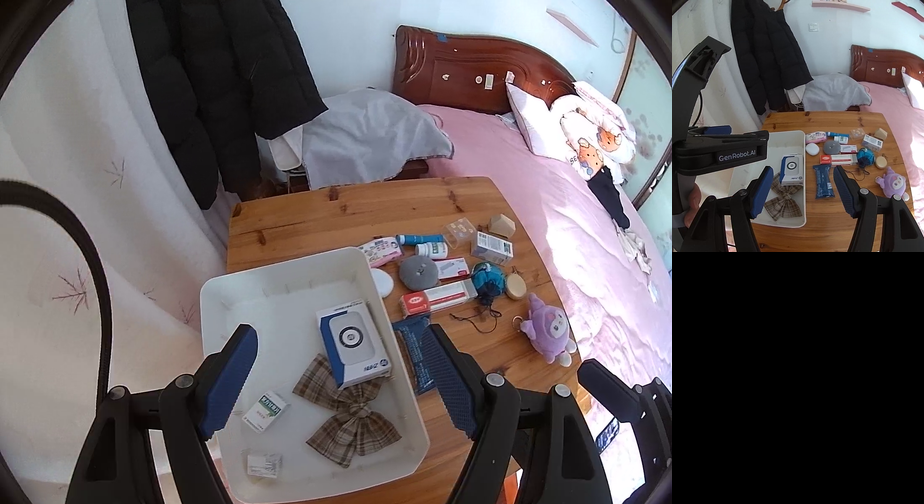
Question: If you measured straight from the dark blue sachet at column 824, row 183 to the surface at column 815, row 136 with a ruler, what would you get?
Answer: 7.9 inches.

Question: how far away is the surface at column 823, row 78 from the tabletop at column 841, row 120
Answer: 21.3 inches.

Question: Is the surface at column 821, row 231 or is the surface at column 815, row 136 the farther one from the camera?
Answer: The surface at column 815, row 136.

Question: Tell me the distance between the camera and the tabletop at column 841, row 120.
Answer: 22.2 inches.

Question: From where the camera stands, is the surface at column 823, row 78 or the dark blue sachet at column 824, row 183 closer?
Answer: The dark blue sachet at column 824, row 183.

Question: So how far away from us is the surface at column 727, row 89 in this picture?
Answer: 15.2 inches.

Question: Work out how far the surface at column 820, row 191 is from the surface at column 784, row 186.
Answer: 4.8 inches.

